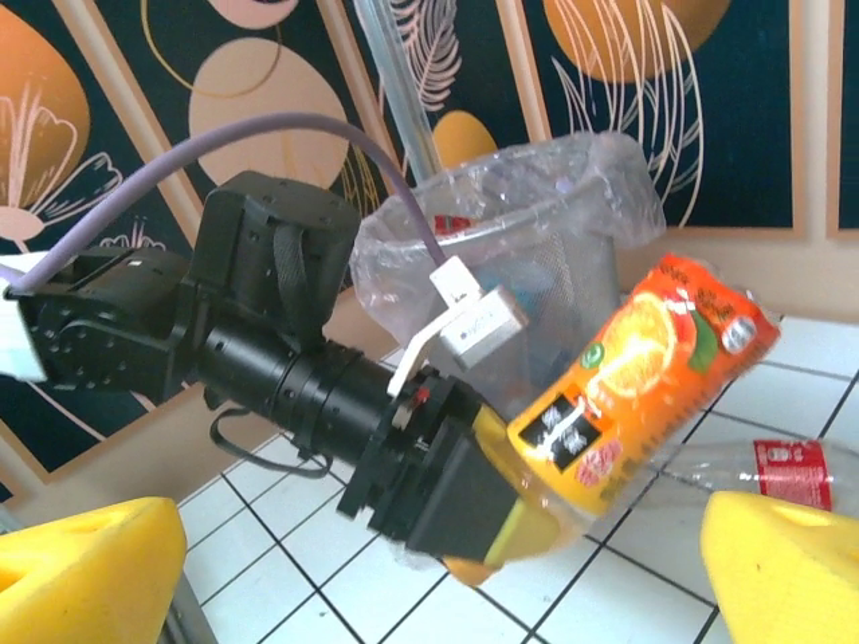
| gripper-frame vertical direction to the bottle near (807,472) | down |
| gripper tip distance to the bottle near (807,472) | 42.6 centimeters |
